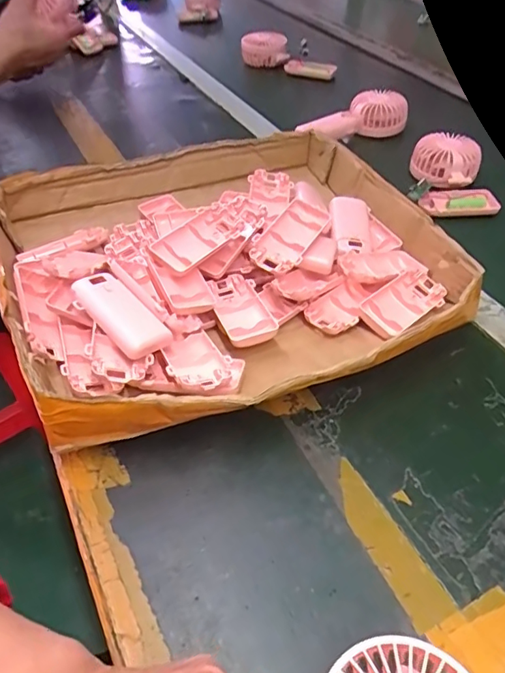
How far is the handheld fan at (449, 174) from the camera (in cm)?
64.2
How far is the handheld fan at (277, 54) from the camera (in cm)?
93.0
